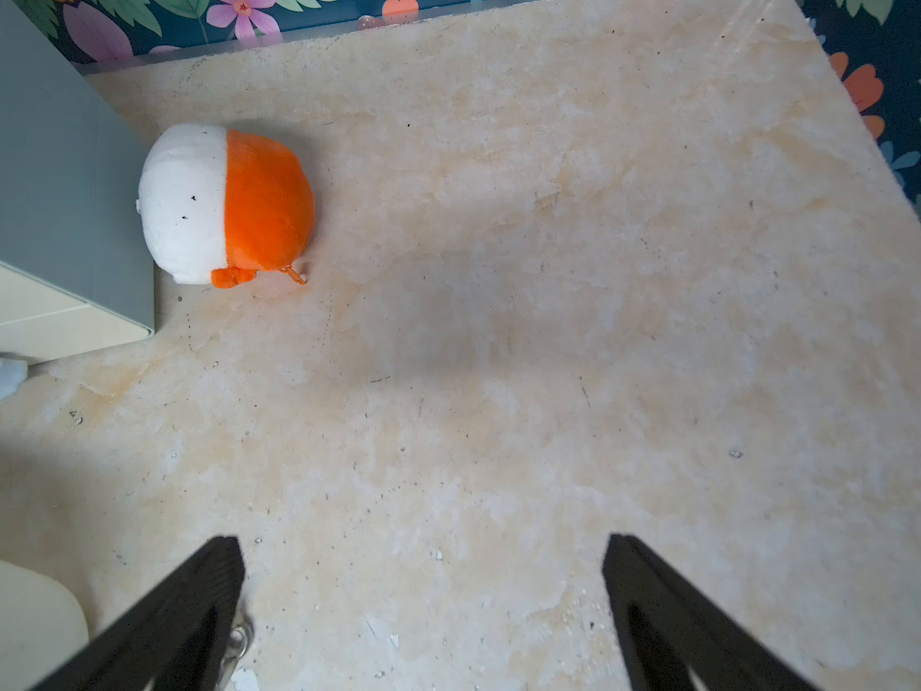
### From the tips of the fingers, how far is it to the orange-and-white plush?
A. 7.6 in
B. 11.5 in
A

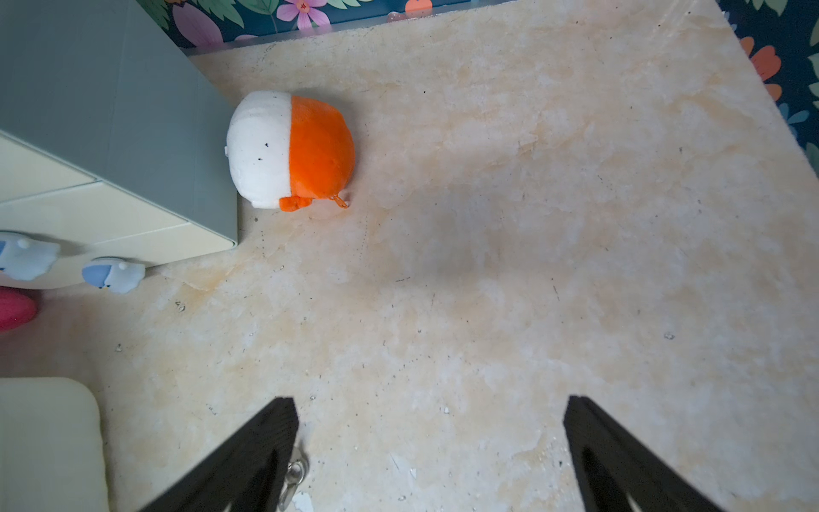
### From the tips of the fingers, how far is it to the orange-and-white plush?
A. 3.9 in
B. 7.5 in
B

